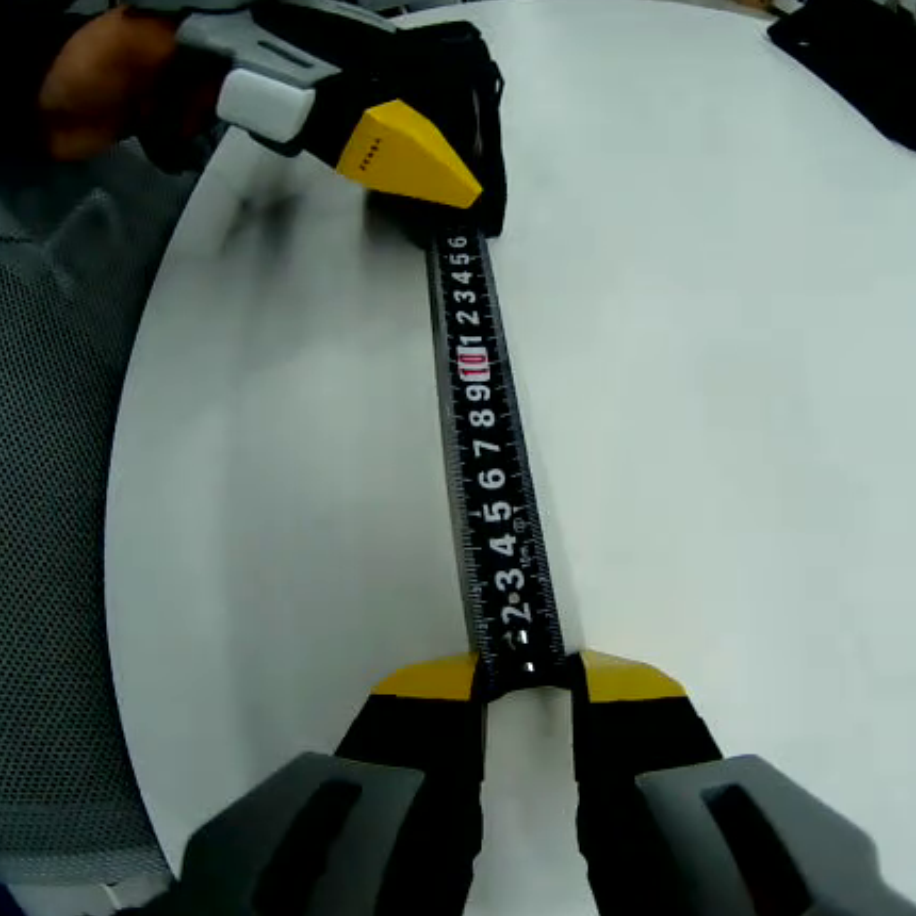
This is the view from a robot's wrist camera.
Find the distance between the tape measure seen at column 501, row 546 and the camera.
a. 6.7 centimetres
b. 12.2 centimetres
b
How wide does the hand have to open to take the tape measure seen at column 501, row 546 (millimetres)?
23 millimetres
